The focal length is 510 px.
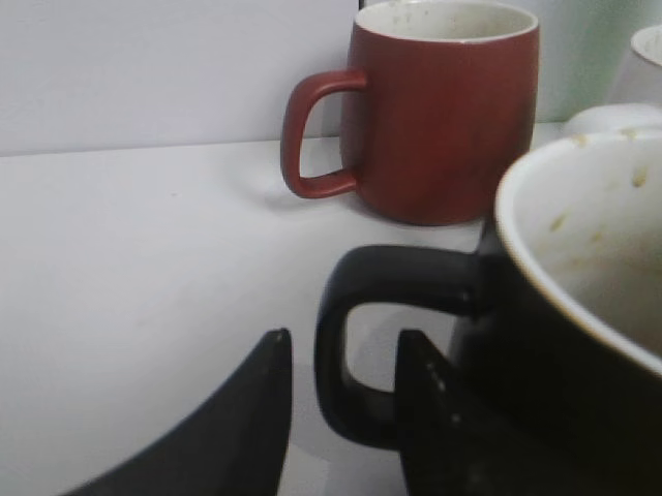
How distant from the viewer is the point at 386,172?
223 millimetres

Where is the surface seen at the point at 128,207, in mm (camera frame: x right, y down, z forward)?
(-101, -12, 256)

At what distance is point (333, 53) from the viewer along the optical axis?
0.980 feet

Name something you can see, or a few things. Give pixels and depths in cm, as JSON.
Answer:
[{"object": "dark red mug", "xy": [445, 115], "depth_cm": 20.1}, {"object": "cup", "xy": [579, 352], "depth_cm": 7.1}]

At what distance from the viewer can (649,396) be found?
0.065 metres

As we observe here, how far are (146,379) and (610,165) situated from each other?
0.147 m

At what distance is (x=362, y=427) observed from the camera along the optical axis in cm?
12.0

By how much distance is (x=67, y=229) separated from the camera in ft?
0.786

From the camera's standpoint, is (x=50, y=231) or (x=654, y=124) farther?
(x=50, y=231)

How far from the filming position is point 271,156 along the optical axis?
0.300 meters

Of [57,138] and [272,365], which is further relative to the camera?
[57,138]

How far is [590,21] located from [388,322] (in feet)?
0.792

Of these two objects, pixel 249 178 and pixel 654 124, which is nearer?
pixel 654 124

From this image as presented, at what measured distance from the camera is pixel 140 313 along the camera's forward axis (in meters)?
0.192

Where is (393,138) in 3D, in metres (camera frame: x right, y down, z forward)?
(0.026, -0.039, 0.213)

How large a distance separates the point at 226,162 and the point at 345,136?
8.8 centimetres

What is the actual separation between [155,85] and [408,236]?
175 millimetres

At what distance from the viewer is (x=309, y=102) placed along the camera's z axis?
20.5 cm
